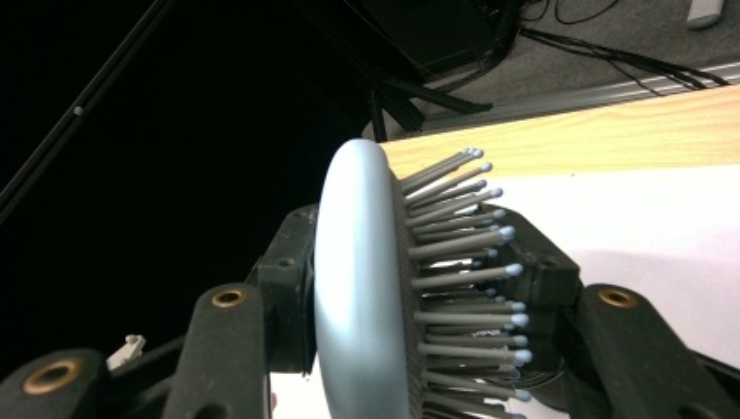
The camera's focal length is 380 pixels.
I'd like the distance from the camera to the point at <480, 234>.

8.5 cm

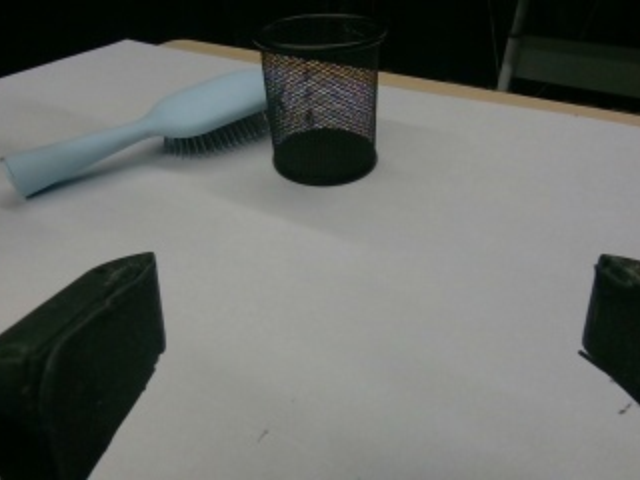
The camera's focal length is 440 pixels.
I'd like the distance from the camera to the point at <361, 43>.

26.0 cm

